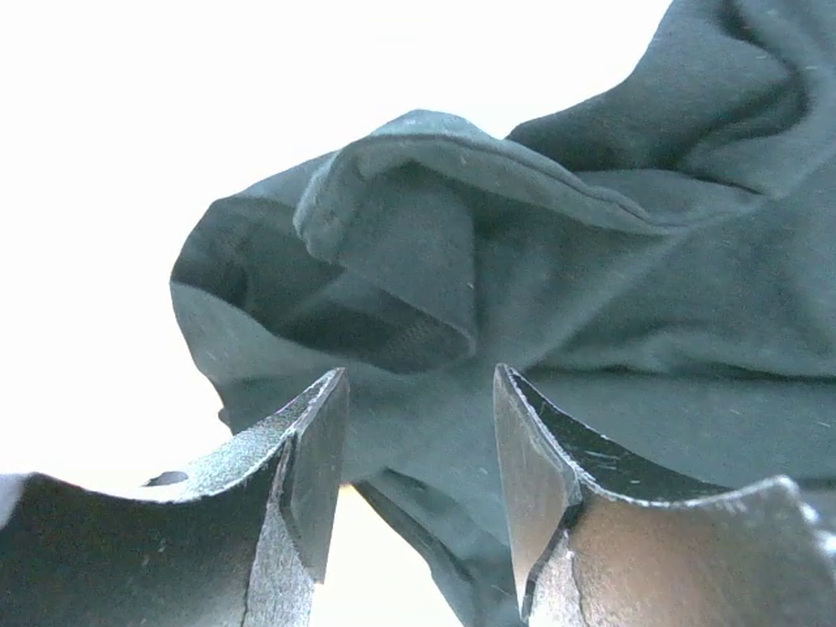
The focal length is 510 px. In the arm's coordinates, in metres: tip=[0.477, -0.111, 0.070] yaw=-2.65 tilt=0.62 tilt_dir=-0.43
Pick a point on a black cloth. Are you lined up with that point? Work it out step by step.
Black cloth: at (631, 251)
Spot straight below the gripper: (453, 340)
Offset right in the image ≈ 0.051 m
Offset up in the image ≈ 0.034 m
Image right, in the arm's axes = (cos(yaw), sin(yaw)) = (cos(-2.65), sin(-2.65)) = (-0.882, -0.472)
Image up, in the arm's axes = (-sin(yaw), cos(yaw)) = (0.472, -0.882)
Move = offset right * image right + offset up * image up = 0.051 * (-0.882, -0.472) + 0.034 * (0.472, -0.882) = (-0.029, -0.054) m
Target = tip + move = (0.477, -0.111) + (-0.029, -0.054) = (0.448, -0.165) m
Distance to move = sqrt((-0.029)^2 + (-0.054)^2) = 0.061 m
Lined up (within 0.02 m)? 0.061 >= 0.02, so no
